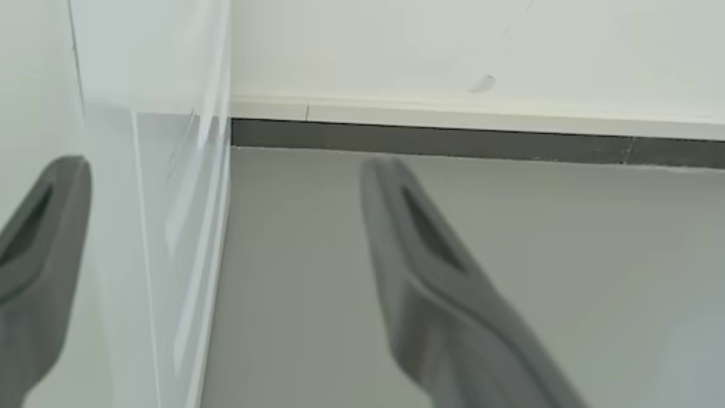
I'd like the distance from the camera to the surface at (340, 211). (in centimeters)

Roughly 84.0 centimeters from the viewpoint.

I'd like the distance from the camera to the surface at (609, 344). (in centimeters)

Roughly 73.0 centimeters from the viewpoint.

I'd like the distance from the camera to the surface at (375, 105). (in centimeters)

Roughly 89.2 centimeters from the viewpoint.

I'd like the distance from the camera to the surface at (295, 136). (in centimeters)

Roughly 92.7 centimeters from the viewpoint.

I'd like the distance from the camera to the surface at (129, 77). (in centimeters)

Roughly 23.5 centimeters from the viewpoint.

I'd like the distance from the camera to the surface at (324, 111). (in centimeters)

Roughly 89.3 centimeters from the viewpoint.

